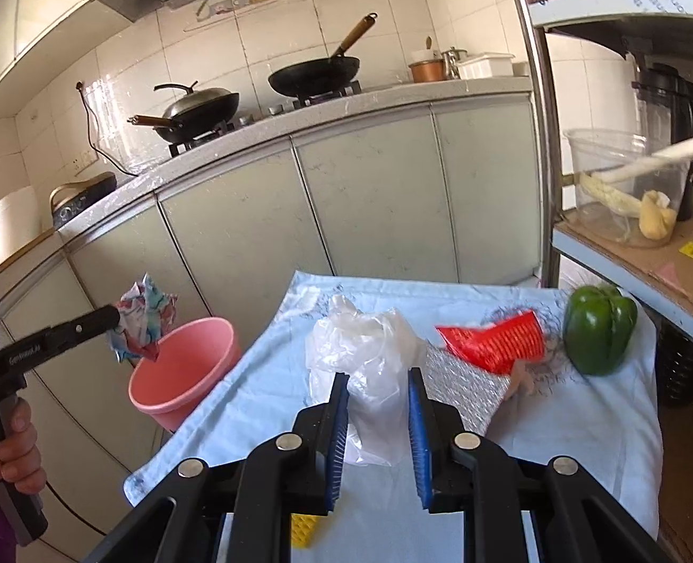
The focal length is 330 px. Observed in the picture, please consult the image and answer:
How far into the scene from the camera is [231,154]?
74.9 centimetres

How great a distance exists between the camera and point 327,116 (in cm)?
74.7

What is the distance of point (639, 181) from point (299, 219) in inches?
31.04

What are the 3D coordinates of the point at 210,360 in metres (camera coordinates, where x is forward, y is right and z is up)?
(0.594, -0.272, -0.151)

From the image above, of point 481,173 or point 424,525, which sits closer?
point 424,525

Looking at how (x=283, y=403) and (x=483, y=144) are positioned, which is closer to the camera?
(x=283, y=403)

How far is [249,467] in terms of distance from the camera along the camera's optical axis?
0.209 ft

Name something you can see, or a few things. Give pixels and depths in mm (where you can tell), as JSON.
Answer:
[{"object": "red mesh sleeve", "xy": [497, 341]}, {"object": "pink bin", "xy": [187, 371], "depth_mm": 574}, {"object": "green pepper", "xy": [598, 328], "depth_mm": 228}, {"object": "cloth-covered table", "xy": [588, 424], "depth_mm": 214}, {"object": "white plastic bag", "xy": [370, 355], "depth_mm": 120}]

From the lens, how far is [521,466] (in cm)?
6.3

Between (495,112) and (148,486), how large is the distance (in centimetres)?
115.2

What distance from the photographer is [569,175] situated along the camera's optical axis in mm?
442

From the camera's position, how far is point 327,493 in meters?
0.063

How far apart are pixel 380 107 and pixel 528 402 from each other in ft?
2.497

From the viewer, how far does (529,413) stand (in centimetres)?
25.2

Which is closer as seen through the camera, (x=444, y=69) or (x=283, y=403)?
(x=283, y=403)

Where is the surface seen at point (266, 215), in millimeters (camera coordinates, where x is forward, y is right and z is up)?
(840, -215, 175)

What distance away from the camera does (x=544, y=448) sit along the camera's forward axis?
21.6 cm

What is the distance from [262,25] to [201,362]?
1288mm
